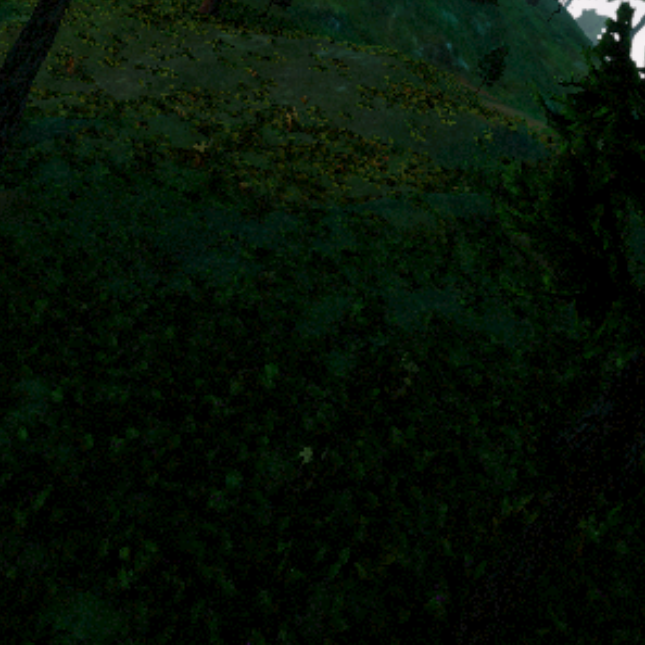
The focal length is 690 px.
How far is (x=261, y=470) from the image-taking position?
10.2 m

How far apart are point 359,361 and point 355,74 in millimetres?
18614

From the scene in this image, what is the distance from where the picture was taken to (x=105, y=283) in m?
15.5

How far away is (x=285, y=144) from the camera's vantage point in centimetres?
2170

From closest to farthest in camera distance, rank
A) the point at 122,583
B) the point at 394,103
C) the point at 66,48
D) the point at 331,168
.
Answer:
1. the point at 122,583
2. the point at 331,168
3. the point at 394,103
4. the point at 66,48

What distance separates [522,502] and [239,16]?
1208 inches

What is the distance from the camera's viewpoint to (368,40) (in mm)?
40934

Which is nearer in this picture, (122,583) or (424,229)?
(122,583)

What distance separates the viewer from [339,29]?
3941cm

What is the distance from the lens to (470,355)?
14709 mm

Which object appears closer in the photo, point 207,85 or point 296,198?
point 296,198

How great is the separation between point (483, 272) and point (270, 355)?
6541 mm

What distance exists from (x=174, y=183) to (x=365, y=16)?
98.1 ft

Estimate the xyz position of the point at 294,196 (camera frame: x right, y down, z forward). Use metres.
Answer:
(-0.73, -3.61, 19.28)

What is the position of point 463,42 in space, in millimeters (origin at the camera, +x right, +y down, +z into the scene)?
(10271, -20297, 46969)

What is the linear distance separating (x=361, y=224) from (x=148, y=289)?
234 inches

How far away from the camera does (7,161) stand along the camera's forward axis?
18132 mm

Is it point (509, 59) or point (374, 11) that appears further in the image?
point (509, 59)

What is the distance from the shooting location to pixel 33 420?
413 inches

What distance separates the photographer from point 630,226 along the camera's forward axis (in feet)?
89.9

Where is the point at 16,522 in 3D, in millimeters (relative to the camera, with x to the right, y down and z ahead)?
(-3466, 2190, 8872)

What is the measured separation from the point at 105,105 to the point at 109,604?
19224 mm

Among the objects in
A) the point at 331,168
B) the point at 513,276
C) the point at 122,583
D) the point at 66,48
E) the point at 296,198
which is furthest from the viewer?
the point at 66,48
